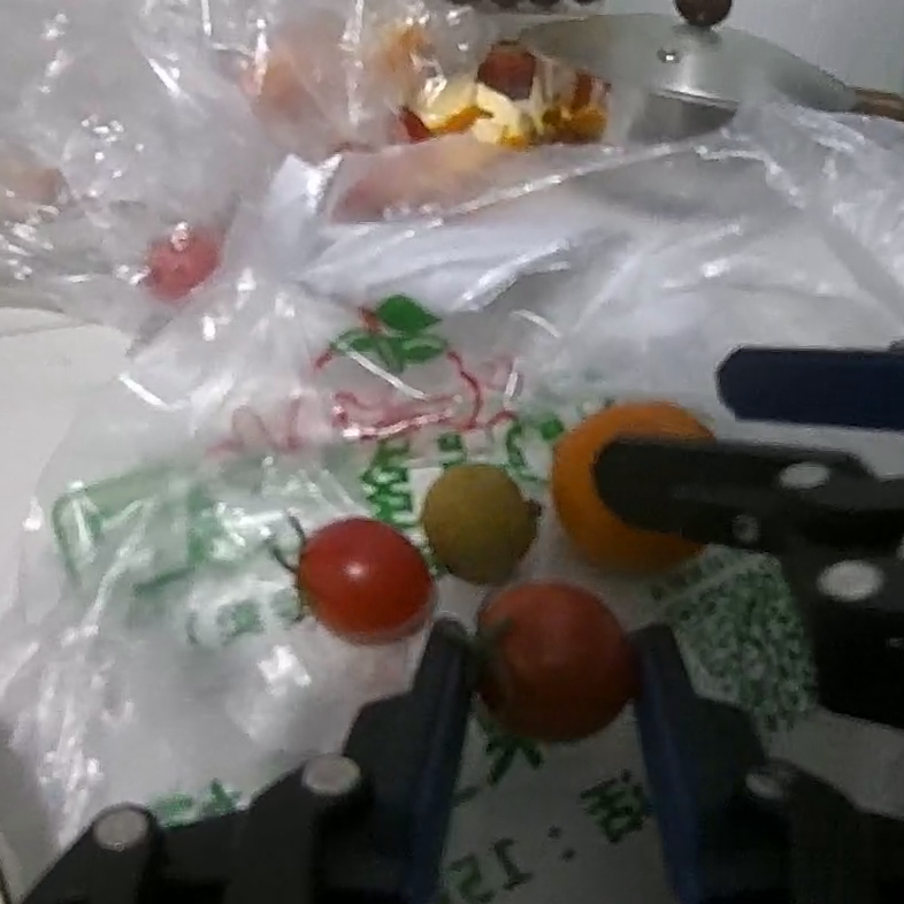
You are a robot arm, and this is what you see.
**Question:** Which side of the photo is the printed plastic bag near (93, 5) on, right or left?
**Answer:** Left.

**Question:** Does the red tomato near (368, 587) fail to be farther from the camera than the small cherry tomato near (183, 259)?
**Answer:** Yes.

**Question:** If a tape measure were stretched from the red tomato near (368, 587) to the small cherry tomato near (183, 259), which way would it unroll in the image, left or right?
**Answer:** Left.

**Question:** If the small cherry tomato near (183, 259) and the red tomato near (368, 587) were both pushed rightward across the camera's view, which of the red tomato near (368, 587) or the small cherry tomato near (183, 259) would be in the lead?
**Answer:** The red tomato.

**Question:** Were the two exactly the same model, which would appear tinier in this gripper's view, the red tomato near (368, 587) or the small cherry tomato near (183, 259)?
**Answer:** The small cherry tomato.

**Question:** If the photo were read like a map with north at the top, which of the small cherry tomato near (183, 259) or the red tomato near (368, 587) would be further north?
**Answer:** The small cherry tomato.

